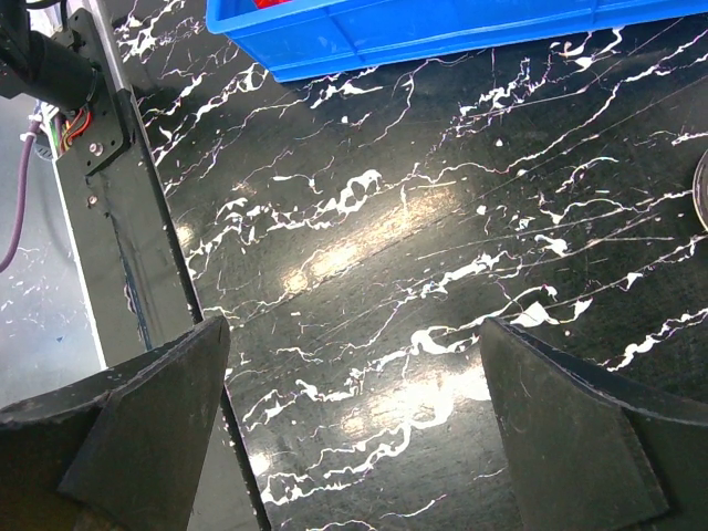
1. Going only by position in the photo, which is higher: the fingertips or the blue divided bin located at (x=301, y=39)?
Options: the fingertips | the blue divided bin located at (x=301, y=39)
the blue divided bin located at (x=301, y=39)
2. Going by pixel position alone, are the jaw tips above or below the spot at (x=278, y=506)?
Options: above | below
above
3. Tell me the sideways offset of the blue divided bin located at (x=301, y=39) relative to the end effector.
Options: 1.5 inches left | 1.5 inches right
1.5 inches left
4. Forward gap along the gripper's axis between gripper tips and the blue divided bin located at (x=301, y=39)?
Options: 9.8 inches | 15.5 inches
9.8 inches
